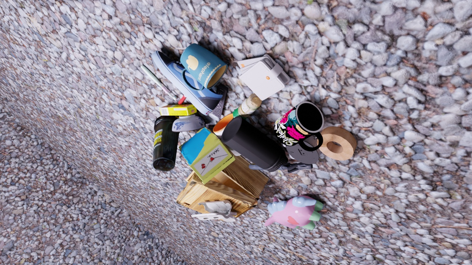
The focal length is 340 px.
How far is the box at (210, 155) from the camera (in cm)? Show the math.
Edge pixels: (192, 136), (220, 172)
Real span parallel to the image plane ~ 13.9 cm
Span in the image = sqrt((220 - 192)**2 + (172 - 136)**2) = 46 px
Distance from the camera = focal length * real span / span in the image = 340 * 13.9 / 46 = 102.7 cm
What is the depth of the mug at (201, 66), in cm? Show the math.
Edge pixels: (184, 50), (219, 79)
Real span parallel to the image plane ~ 12.0 cm
Span in the image = sqrt((219 - 184)**2 + (79 - 50)**2) = 45 px
Distance from the camera = focal length * real span / span in the image = 340 * 12.0 / 45 = 90.7 cm
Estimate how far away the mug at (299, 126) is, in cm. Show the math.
Edge pixels: (306, 101), (306, 150)
Real span parallel to the image plane ~ 12.4 cm
Span in the image = 150 - 101 = 49 px
Distance from the camera = focal length * real span / span in the image = 340 * 12.4 / 49 = 86.0 cm
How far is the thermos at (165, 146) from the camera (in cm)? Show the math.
Edge pixels: (167, 115), (164, 171)
Real span parallel to the image plane ~ 18.9 cm
Span in the image = sqrt((167 - 164)**2 + (171 - 115)**2) = 56 px
Distance from the camera = focal length * real span / span in the image = 340 * 18.9 / 56 = 114.7 cm
